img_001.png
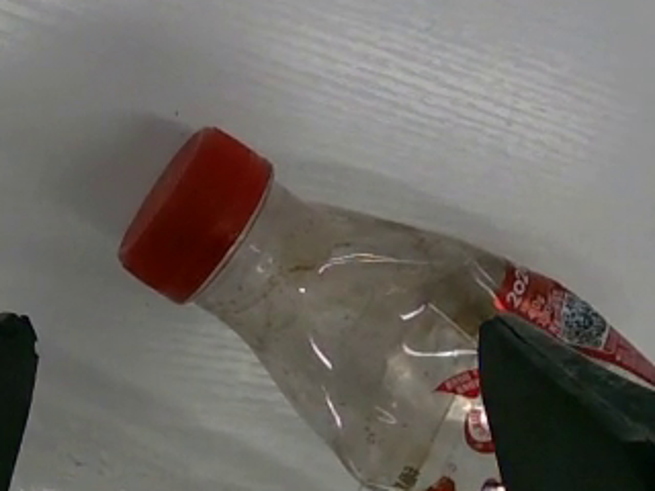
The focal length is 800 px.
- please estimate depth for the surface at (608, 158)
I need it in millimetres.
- 241 mm
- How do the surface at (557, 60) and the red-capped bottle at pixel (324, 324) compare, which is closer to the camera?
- The red-capped bottle at pixel (324, 324)
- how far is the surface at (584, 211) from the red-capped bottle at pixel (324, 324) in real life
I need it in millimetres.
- 99 mm
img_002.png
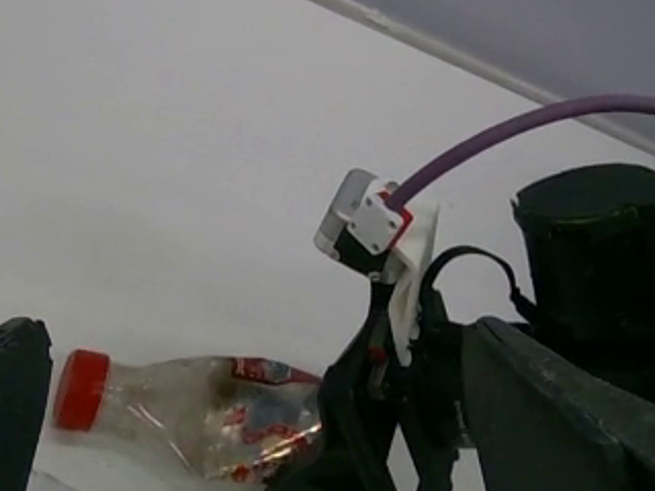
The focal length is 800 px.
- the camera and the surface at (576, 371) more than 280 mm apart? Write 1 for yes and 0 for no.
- 0
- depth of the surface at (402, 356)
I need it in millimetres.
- 350 mm
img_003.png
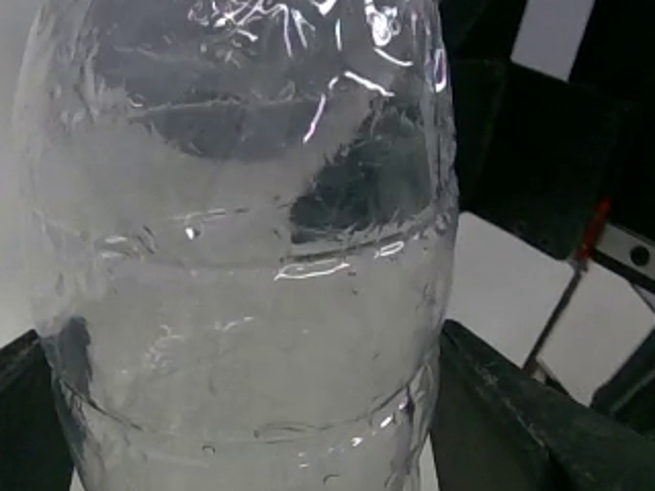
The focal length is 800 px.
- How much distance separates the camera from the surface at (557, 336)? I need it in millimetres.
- 680 mm
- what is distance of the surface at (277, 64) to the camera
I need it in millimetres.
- 115 mm
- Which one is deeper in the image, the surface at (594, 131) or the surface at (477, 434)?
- The surface at (594, 131)
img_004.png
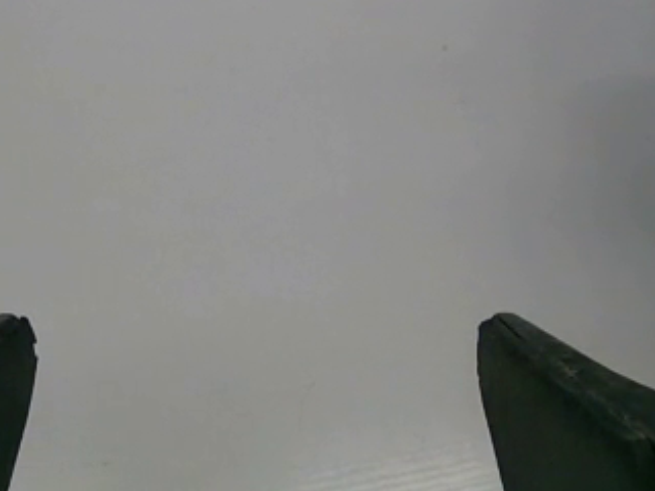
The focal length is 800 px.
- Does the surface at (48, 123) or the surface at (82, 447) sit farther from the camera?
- The surface at (48, 123)
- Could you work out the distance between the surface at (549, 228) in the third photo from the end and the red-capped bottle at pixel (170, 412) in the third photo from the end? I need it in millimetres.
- 211 mm
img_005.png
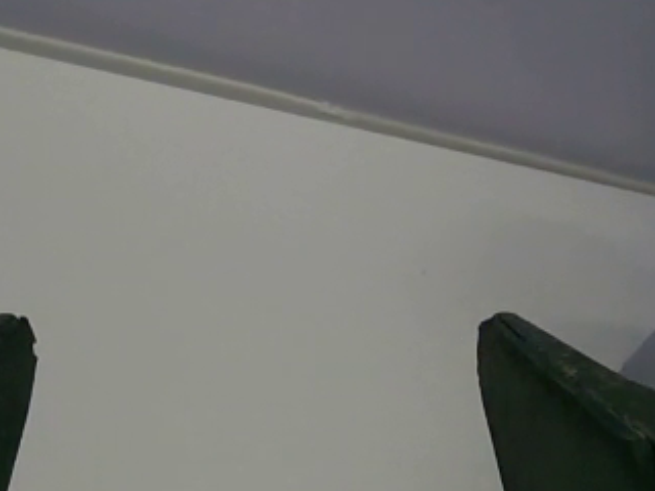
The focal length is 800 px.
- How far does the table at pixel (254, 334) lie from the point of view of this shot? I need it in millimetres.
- 580 mm
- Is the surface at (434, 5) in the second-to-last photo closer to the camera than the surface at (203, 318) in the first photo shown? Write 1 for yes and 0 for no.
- 0
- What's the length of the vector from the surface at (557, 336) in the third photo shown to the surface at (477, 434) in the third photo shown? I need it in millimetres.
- 597 mm
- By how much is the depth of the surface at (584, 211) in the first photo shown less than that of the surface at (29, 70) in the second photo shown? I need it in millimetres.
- 267 mm
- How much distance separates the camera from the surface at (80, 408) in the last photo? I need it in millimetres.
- 479 mm
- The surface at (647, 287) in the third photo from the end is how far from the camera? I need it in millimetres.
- 235 mm
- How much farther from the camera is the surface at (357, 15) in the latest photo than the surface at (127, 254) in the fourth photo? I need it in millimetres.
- 342 mm
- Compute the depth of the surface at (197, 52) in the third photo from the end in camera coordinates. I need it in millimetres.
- 113 mm
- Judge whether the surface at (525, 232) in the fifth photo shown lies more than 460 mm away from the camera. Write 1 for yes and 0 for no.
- 1
